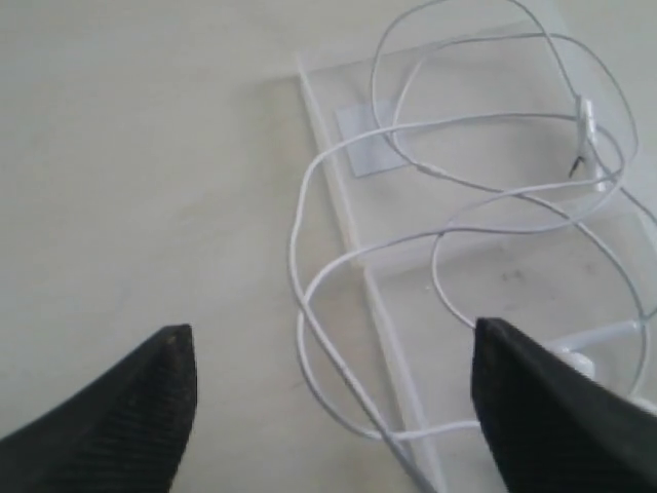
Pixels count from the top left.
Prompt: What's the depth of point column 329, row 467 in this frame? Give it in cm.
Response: Estimated at 16 centimetres.

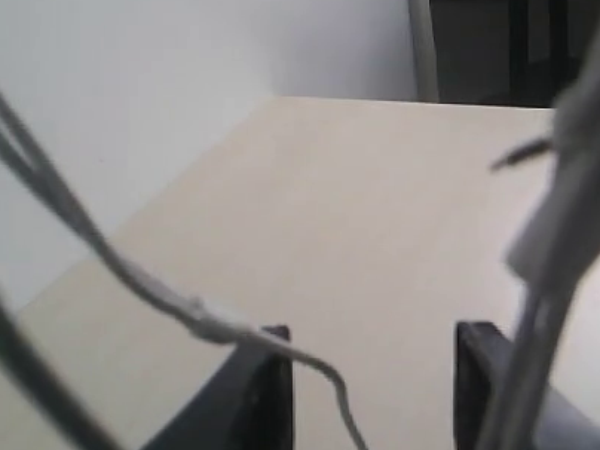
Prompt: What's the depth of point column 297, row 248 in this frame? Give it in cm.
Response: Estimated at 73 centimetres.

